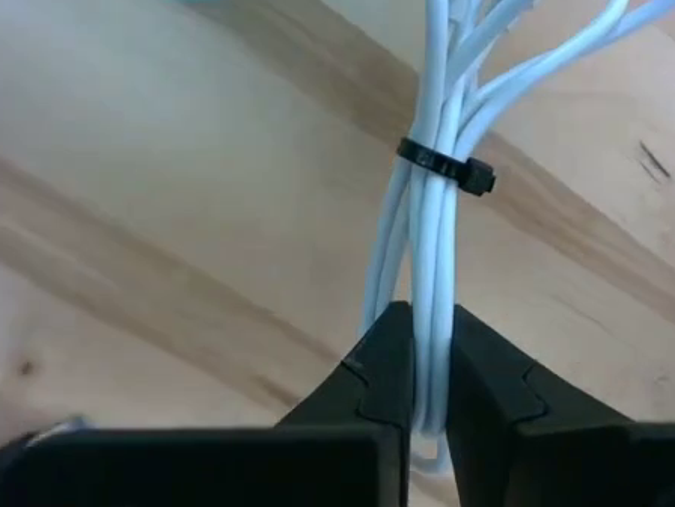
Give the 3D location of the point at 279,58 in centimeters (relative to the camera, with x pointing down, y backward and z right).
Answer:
(-4.7, -11.9, -1.4)

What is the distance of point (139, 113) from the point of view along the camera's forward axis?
123 mm

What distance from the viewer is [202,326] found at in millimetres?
138

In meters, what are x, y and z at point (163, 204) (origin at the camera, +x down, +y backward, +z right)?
(-0.012, -0.129, -0.044)

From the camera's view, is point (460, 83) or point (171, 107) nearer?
point (460, 83)

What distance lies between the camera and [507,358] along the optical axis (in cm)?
7.5

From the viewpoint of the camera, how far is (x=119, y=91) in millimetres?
122

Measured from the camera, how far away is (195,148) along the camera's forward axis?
12.5 centimetres

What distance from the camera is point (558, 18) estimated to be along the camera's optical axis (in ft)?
0.375

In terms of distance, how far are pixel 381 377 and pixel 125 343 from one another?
0.307 feet

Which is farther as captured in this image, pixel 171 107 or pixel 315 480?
pixel 171 107

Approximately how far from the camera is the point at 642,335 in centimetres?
13.4

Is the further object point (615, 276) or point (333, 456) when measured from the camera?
point (615, 276)

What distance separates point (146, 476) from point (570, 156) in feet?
0.394

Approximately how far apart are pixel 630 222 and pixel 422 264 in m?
0.074

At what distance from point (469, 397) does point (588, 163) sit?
0.263 ft

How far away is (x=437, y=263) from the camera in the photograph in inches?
3.54
